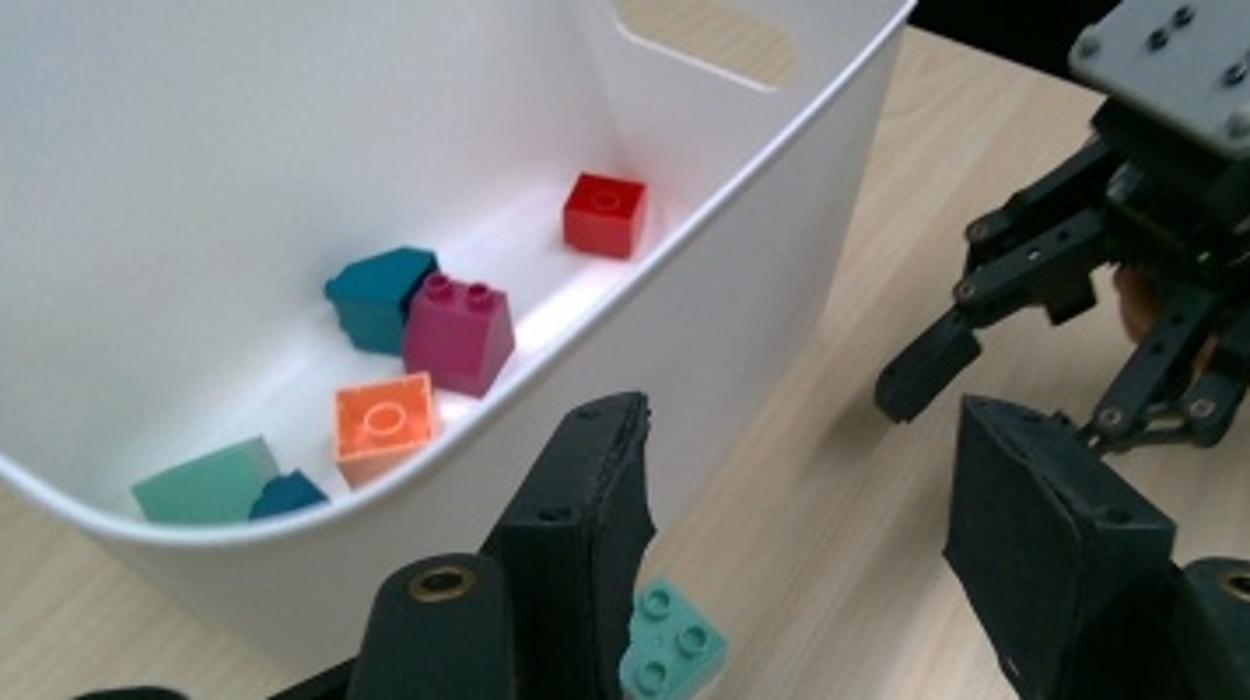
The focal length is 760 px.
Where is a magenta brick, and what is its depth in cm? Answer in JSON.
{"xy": [456, 334], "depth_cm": 28.2}
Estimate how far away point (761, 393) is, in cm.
29.6
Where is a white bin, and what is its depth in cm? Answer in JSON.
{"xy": [246, 145], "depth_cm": 24.7}
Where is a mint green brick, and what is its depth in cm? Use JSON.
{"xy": [674, 656], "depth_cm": 22.7}
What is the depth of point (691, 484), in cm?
26.5
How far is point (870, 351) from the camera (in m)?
0.335
